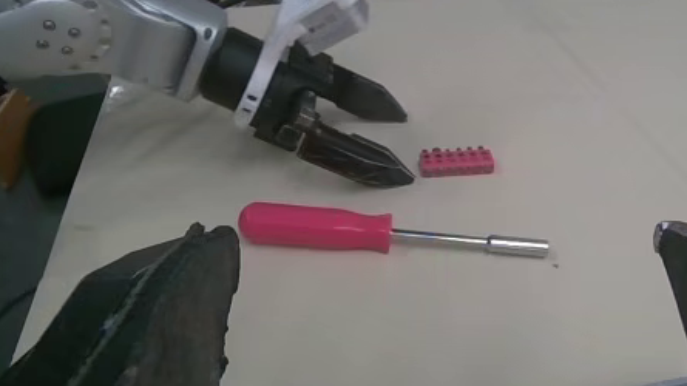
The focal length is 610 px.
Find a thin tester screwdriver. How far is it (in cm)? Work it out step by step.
Pixel: (278, 224)
Opposite edges: (239, 221), (548, 247)
Apparent size = sqrt((548 - 239)^2 + (247 - 221)^2) = 310 px
True size ≈ 17.4 cm
Depth = focal length * true size / apparent size = 610 * 17.4 / 310 = 34.2 cm
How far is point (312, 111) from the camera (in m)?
0.362
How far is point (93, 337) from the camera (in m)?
0.061
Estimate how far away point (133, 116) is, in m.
0.447
